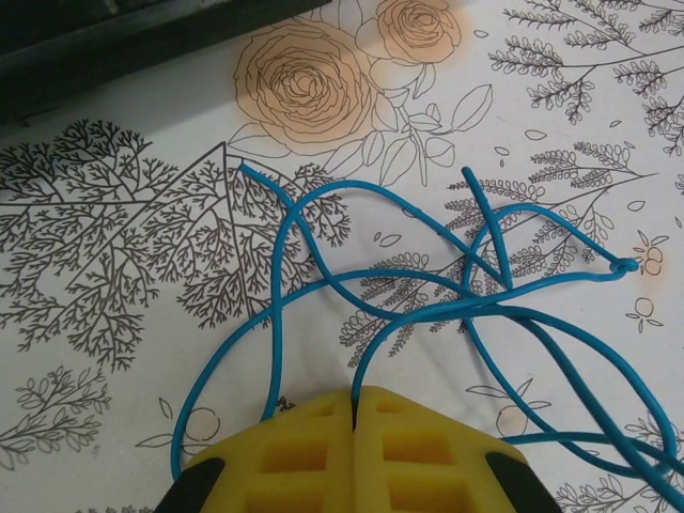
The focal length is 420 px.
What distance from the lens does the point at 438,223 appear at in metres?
0.110

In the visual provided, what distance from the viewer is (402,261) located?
10.7cm

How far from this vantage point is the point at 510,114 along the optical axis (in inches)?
4.87

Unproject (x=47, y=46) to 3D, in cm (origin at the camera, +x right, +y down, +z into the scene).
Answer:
(-5.1, -3.6, 7.1)

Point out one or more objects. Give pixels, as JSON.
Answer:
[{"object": "blue cable", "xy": [275, 299]}]

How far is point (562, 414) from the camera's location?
104 millimetres

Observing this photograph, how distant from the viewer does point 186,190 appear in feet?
0.335

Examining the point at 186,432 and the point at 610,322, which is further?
the point at 610,322

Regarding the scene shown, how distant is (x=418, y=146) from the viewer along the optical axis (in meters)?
0.116

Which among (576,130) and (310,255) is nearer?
(310,255)

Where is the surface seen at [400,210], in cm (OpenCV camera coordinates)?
(1.4, -1.2, 11.0)

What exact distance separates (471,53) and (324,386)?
0.107 metres

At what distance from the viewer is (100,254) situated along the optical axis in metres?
0.095

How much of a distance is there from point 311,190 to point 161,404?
2.39 inches

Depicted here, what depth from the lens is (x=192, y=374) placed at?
0.303 feet

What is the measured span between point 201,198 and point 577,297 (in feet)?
0.337

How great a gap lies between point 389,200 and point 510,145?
0.137 feet
